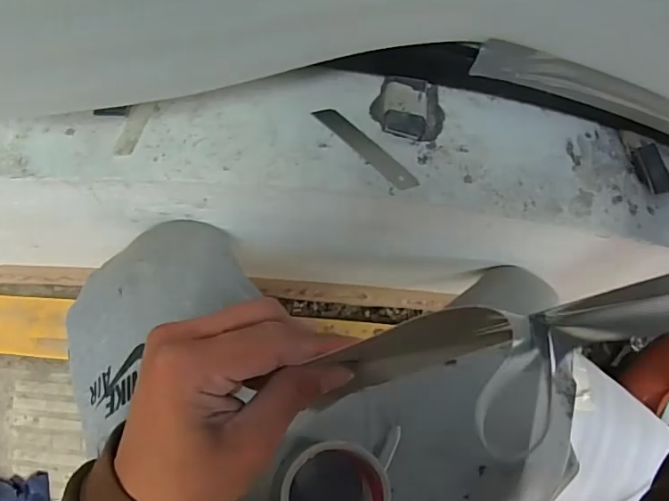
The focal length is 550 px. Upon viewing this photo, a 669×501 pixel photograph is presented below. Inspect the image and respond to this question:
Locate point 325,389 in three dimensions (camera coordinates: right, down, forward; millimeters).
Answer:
(-4, 63, 242)

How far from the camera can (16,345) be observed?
69.5 centimetres

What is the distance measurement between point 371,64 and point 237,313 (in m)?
0.306

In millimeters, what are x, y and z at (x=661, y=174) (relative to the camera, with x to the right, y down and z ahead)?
(326, -90, 475)

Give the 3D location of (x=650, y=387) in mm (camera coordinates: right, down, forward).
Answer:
(553, 209, 812)

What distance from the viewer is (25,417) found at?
2.219ft

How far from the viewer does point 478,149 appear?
0.466 m

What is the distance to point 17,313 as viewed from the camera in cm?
69.6

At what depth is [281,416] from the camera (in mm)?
231

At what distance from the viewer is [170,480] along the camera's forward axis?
0.708ft

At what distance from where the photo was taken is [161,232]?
1.588 ft

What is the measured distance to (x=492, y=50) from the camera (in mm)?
402

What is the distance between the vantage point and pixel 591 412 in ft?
2.378
